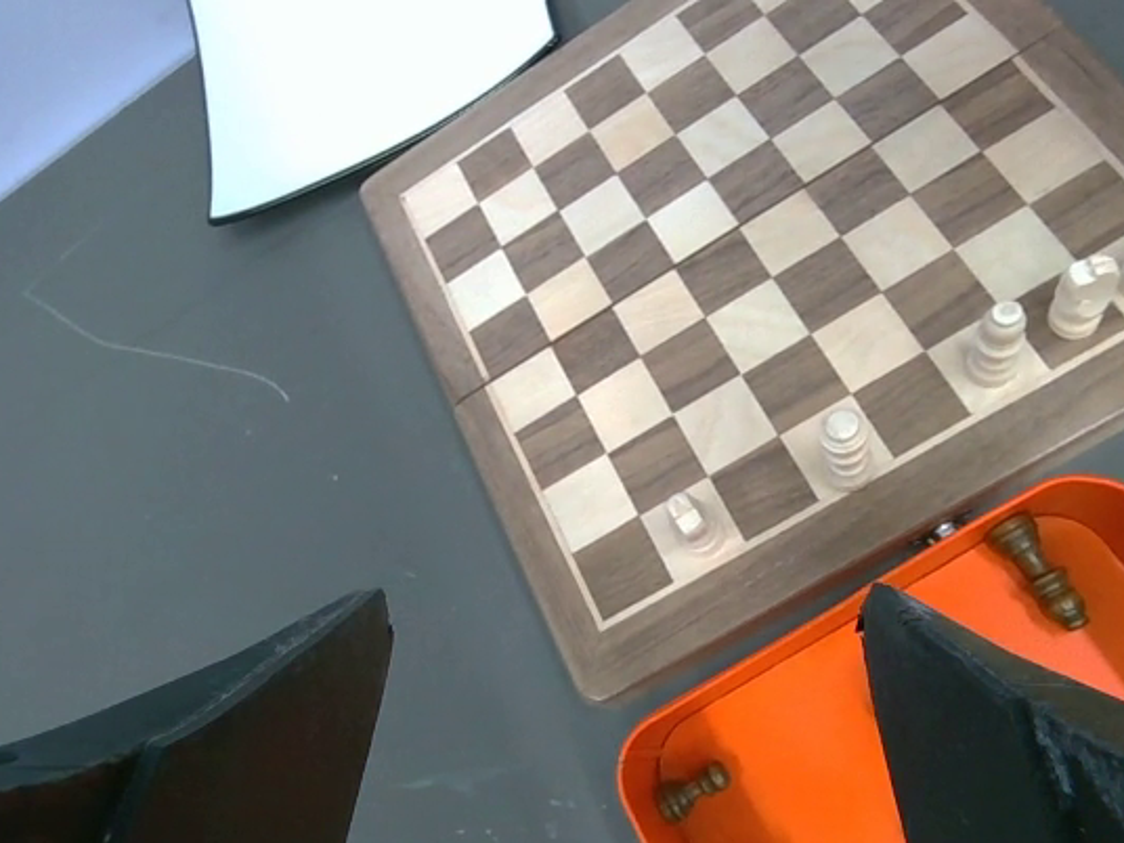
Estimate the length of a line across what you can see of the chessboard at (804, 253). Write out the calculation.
Actual span ≈ 28.7 cm
Edges: (468, 439), (1118, 81)
Apparent span = √((1118 − 468)² + (439 − 81)²) = 742 px
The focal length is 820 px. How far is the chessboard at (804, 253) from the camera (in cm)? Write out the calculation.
Depth = focal length × actual span / apparent span = 820 × 28.7 / 742 = 31.7 cm
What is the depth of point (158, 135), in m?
0.51
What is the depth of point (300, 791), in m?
0.11
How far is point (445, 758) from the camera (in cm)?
34.3
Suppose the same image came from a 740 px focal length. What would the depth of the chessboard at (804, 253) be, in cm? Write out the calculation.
Depth = focal length × actual span / apparent span = 740 × 28.7 / 742 = 28.6 cm
